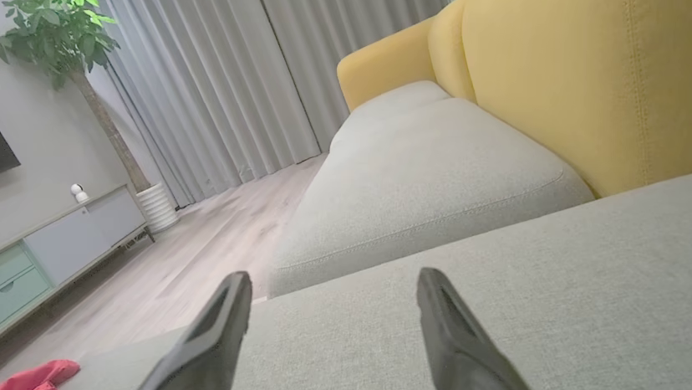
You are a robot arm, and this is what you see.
Q: What distance is pixel x=375, y=159 from the camera at (feet)?
A: About 3.5 feet.
Q: Pixel x=208, y=87 vs pixel x=147, y=197, which is nearer the lens?
A: Pixel x=147, y=197.
Q: Please report the distance between the lens and pixel x=487, y=85. I need it in feet.
A: About 4.4 feet.
Q: Work out how far pixel x=208, y=87 is from pixel x=155, y=223. I need it in feet.
A: About 4.5 feet.
Q: Pixel x=217, y=7: less than 30 feet from camera? (Y/N)
A: Y.
Q: camera to pixel x=264, y=157 distance pls
I need it in feet.
A: About 13.6 feet.
Q: Where along the depth axis is pixel x=155, y=223, counting from the camera (feet)?
A: About 11.4 feet.
